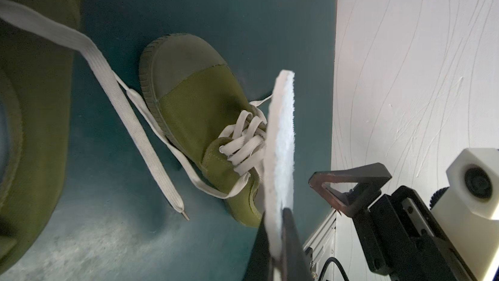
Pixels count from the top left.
| range to the shoe at (207, 119) (cm) | 20.6 |
| the shoe at (207, 119) end-to-end length (cm) | 18.2 |
| grip width for the shoe at (207, 119) (cm) | 9.7 |
